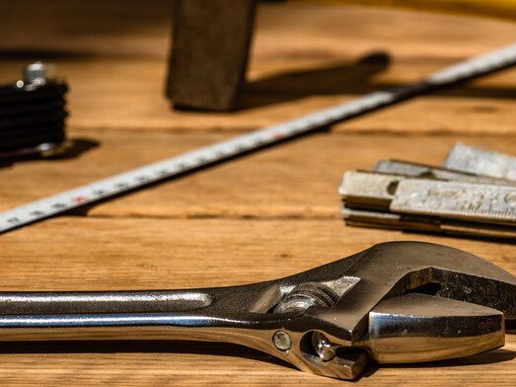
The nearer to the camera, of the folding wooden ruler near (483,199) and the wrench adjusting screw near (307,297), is the wrench adjusting screw.
